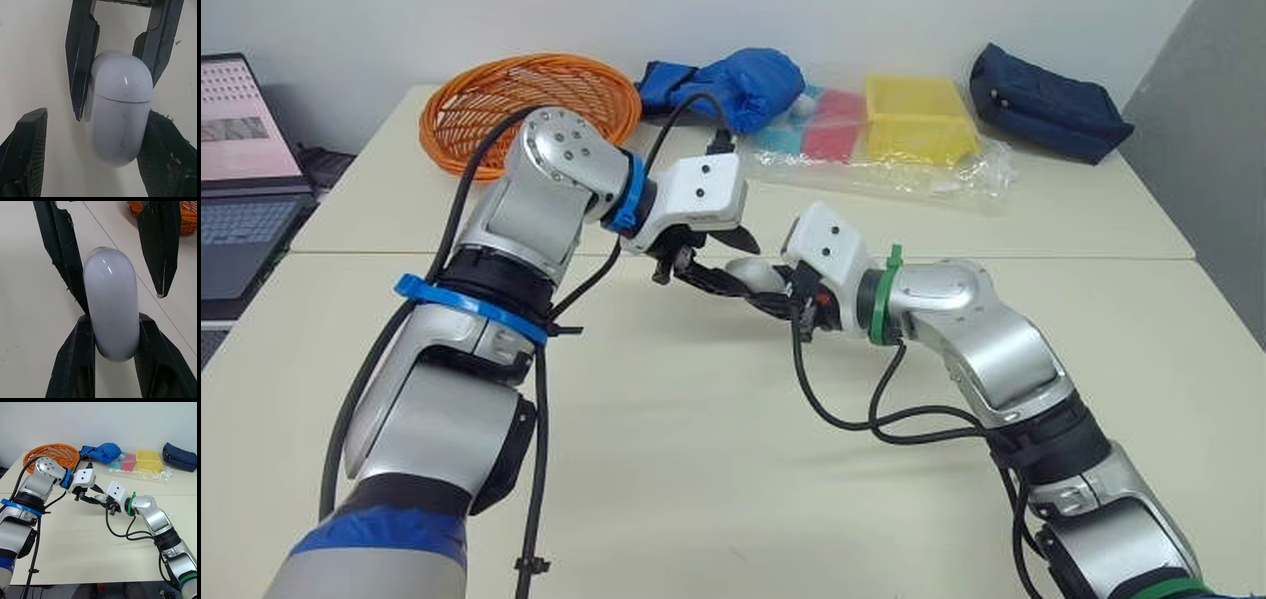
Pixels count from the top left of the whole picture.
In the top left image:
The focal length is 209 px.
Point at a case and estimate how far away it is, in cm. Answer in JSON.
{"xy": [119, 107], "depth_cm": 7.3}
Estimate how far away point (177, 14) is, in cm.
10.0
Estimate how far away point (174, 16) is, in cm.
9.9
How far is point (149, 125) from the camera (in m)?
0.07
